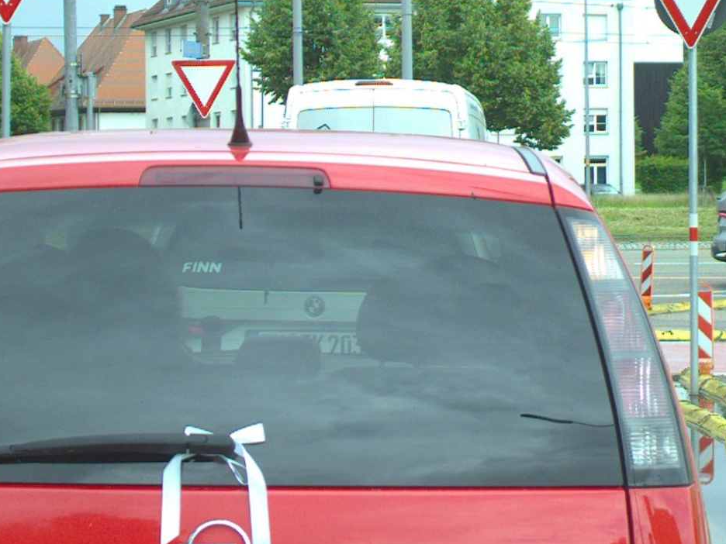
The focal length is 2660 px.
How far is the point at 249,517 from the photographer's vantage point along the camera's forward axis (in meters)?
3.96

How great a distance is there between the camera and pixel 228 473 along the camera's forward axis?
12.8 ft

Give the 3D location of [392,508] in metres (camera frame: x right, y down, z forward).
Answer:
(0.04, 0.35, 3.93)

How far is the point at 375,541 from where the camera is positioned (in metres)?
3.92

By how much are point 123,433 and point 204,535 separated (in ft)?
0.63

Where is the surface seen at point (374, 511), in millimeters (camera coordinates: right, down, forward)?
(17, 348, 3895)

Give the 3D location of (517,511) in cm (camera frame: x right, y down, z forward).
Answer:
(23, 35, 396)

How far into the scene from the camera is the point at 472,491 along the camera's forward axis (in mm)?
3973

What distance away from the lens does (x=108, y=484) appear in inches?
157

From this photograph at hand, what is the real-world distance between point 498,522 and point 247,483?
38 cm

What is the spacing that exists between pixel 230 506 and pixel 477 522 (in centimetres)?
37

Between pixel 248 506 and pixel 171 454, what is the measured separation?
0.46ft

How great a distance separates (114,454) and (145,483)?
7.5 inches

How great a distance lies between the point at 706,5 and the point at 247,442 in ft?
50.8

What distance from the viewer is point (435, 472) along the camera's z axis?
155 inches

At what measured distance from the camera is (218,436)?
13.4ft

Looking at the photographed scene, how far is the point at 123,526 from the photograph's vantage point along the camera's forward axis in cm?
392

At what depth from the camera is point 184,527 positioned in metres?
3.92
